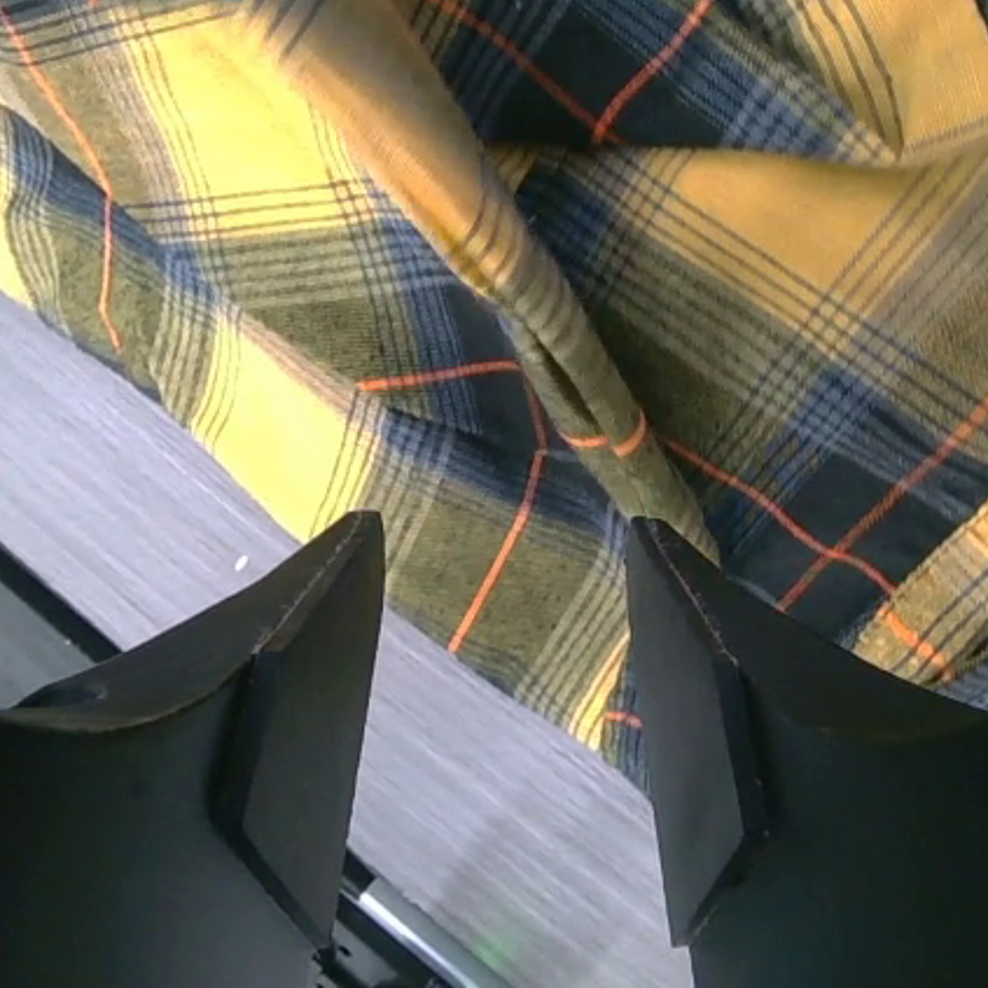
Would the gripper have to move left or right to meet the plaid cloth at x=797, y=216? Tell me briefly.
Looks like right.

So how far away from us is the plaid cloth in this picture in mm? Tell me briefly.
Looks like 161mm.

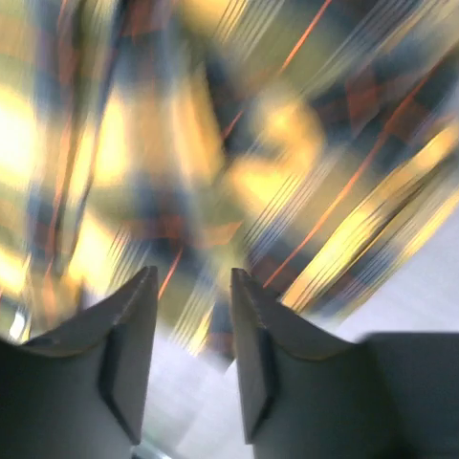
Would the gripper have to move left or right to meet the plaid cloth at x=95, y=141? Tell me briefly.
Looks like left.

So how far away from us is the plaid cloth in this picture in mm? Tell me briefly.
Looks like 250mm.

